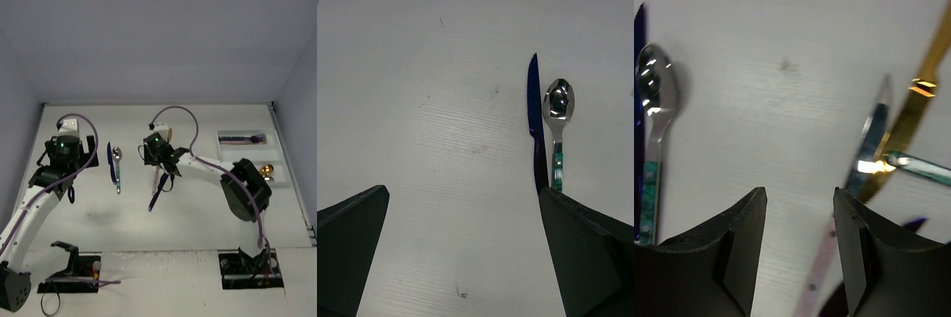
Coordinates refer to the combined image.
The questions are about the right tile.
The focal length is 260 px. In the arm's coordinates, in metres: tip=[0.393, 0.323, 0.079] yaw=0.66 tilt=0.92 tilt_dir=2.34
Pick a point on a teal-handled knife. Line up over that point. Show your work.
Teal-handled knife: at (946, 175)
Spot straight below the gripper: (811, 186)
Error right in the picture ≈ 0.106 m
Error up in the picture ≈ 0.009 m
Picture right, in the arm's axes = (cos(yaw), sin(yaw)) = (cos(0.66), sin(0.66)) = (0.790, 0.613)
Picture up, in the arm's axes = (-sin(yaw), cos(yaw)) = (-0.613, 0.790)
Move = error right · picture right + error up · picture up = 0.106 · (0.790, 0.613) + 0.009 · (-0.613, 0.790) = (0.078, 0.072) m
Target = tip + move = (0.393, 0.323) + (0.078, 0.072) = (0.471, 0.395) m
Distance to move = √(0.078² + 0.072²) = 0.106 m
Lined up to begin with (within 0.02 m)? 0.106 ≥ 0.02, so no
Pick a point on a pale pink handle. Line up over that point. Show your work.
Pale pink handle: at (870, 145)
Spot straight below the gripper: (811, 186)
Error right in the picture ≈ 0.049 m
Error up in the picture ≈ 0.033 m
Picture right, in the arm's axes = (cos(yaw), sin(yaw)) = (cos(0.66), sin(0.66)) = (0.790, 0.613)
Picture up, in the arm's axes = (-sin(yaw), cos(yaw)) = (-0.613, 0.790)
Move = error right · picture right + error up · picture up = 0.049 · (0.790, 0.613) + 0.033 · (-0.613, 0.790) = (0.018, 0.056) m
Target = tip + move = (0.393, 0.323) + (0.018, 0.056) = (0.411, 0.379) m
Distance to move = √(0.018² + 0.056²) = 0.059 m
Lined up to begin with (within 0.02 m)? 0.059 ≥ 0.02, so no
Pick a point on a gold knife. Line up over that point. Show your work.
Gold knife: at (926, 85)
Spot straight below the gripper: (811, 186)
Error right in the picture ≈ 0.093 m
Error up in the picture ≈ 0.080 m
Picture right, in the arm's axes = (cos(yaw), sin(yaw)) = (cos(0.66), sin(0.66)) = (0.790, 0.613)
Picture up, in the arm's axes = (-sin(yaw), cos(yaw)) = (-0.613, 0.790)
Move = error right · picture right + error up · picture up = 0.093 · (0.790, 0.613) + 0.080 · (-0.613, 0.790) = (0.024, 0.120) m
Target = tip + move = (0.393, 0.323) + (0.024, 0.120) = (0.417, 0.443) m
Distance to move = √(0.024² + 0.120²) = 0.122 m
Lined up to begin with (within 0.02 m)? 0.122 ≥ 0.02, so no
